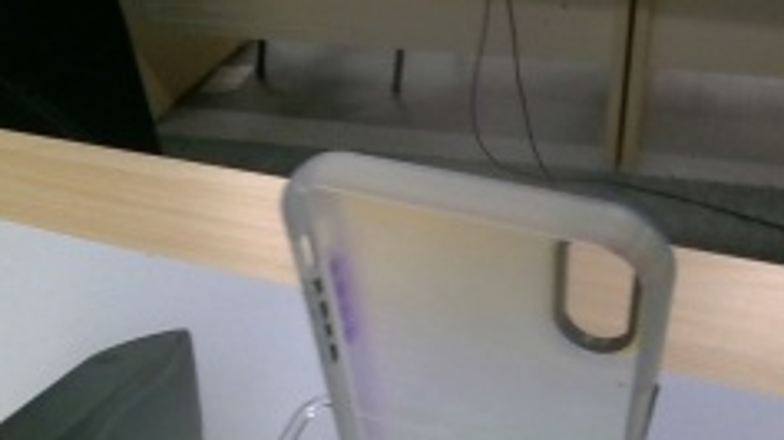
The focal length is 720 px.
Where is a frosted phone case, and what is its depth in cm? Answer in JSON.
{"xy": [491, 398], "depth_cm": 15.9}
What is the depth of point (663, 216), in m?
1.456
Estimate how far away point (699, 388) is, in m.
0.275
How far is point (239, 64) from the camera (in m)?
2.050
